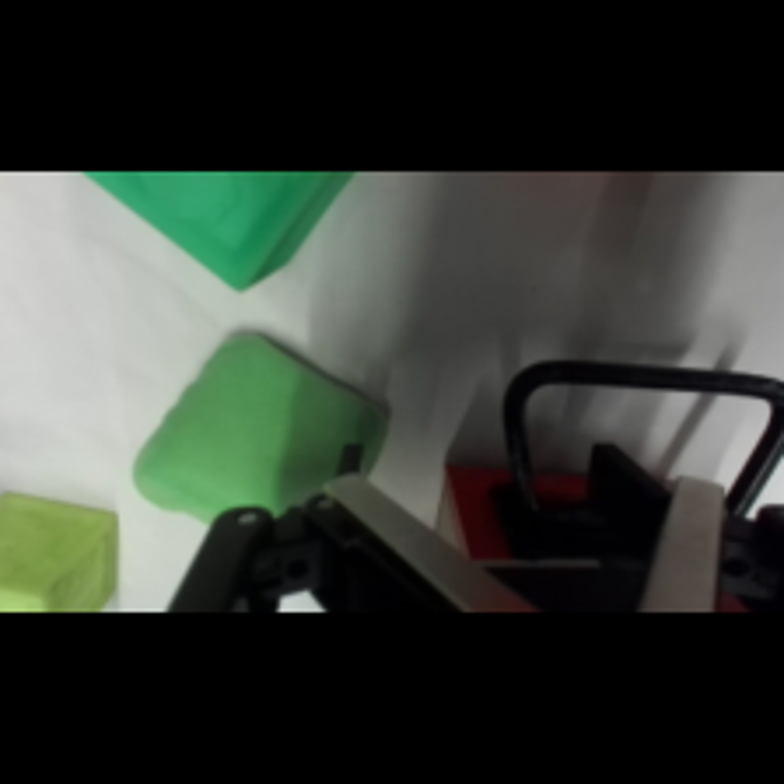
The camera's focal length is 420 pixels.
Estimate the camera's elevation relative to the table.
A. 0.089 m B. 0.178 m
B
